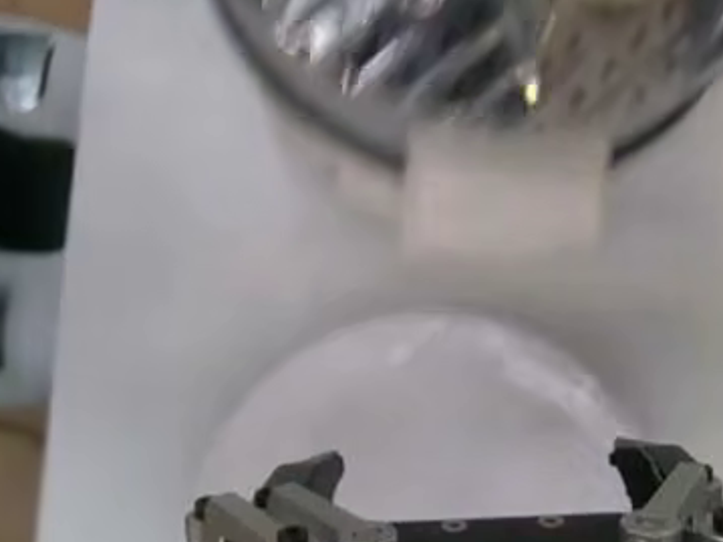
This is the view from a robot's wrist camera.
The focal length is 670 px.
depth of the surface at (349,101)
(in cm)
Roughly 27.3 cm from the viewpoint.

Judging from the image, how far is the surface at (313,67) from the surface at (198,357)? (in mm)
Just about 257 mm.

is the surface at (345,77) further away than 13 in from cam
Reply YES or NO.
NO.

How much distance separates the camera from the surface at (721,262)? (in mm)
Looks like 467 mm.

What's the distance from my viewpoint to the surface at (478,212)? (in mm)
The depth is 277 mm.

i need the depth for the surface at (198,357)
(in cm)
Roughly 46.1 cm.

